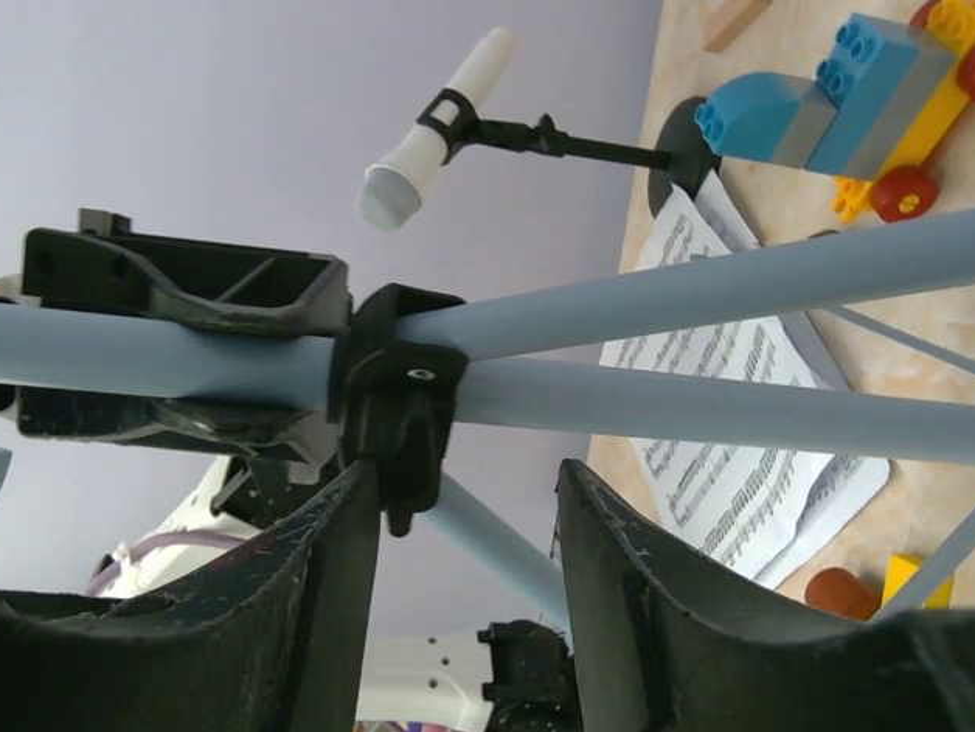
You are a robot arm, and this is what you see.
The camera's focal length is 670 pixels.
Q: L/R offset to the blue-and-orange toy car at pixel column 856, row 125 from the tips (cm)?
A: right: 17.7 centimetres
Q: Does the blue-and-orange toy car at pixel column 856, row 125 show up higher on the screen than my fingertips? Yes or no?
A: yes
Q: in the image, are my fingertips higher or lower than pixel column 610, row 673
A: higher
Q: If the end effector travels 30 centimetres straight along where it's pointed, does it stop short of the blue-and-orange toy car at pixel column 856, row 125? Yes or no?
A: no
